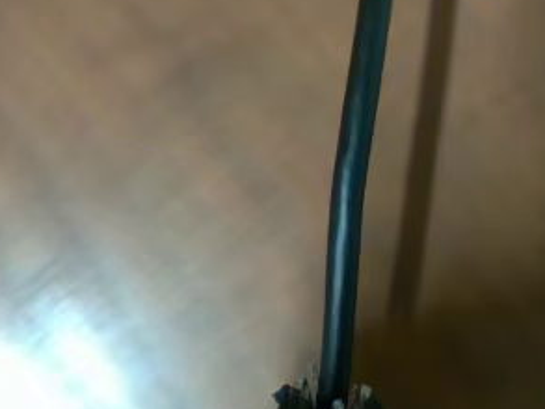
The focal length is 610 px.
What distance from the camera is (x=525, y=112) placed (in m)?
0.105

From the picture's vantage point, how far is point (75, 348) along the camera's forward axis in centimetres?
11.0

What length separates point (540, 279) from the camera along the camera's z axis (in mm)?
104

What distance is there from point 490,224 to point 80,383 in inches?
3.10

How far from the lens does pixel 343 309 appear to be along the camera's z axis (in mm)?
100

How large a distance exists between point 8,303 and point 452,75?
0.295 feet

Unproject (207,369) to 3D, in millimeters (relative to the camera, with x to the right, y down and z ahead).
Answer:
(-11, 30, 108)

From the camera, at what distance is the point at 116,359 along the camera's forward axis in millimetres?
110

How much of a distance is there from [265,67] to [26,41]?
4.4cm

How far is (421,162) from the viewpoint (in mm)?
106

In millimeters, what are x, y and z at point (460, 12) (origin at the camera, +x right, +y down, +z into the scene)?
(34, -34, 107)

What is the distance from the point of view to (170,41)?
111 millimetres

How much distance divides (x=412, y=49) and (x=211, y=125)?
3.8 centimetres

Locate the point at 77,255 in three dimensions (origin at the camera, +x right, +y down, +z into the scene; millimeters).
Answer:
(-35, 9, 111)

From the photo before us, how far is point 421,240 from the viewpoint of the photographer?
10.6 centimetres

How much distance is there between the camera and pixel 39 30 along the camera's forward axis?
0.113 meters

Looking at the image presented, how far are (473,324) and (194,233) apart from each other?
5.2 cm

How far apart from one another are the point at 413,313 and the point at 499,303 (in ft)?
0.050
